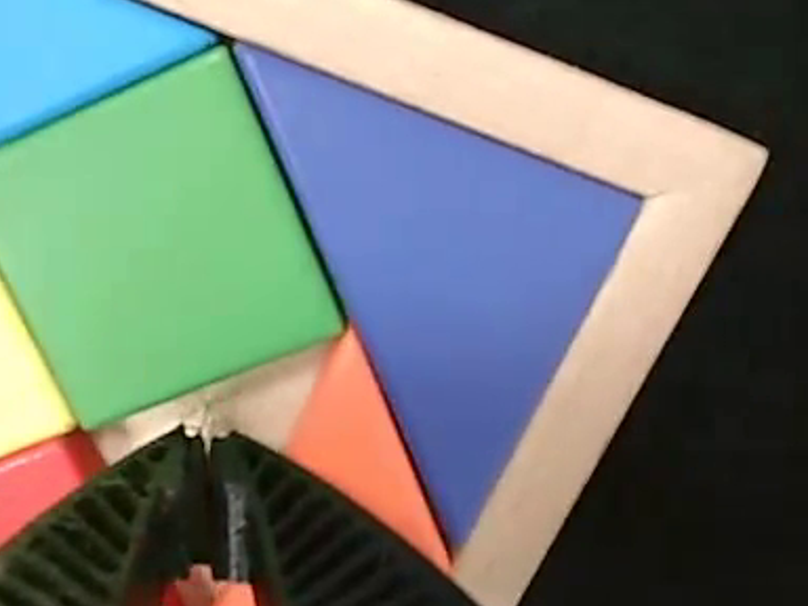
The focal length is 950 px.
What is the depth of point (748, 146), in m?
0.110
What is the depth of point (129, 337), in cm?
12.0
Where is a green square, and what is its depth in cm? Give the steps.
Location: (139, 221)
Endpoints: (88, 109), (213, 380)
Apparent size = √((213 - 88)² + (380 - 109)²) = 298 px
Real size ≈ 3.6 cm
Depth = focal length × real size / apparent size = 950 × 3.6 / 298 = 11.5 cm
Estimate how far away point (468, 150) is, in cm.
11.2
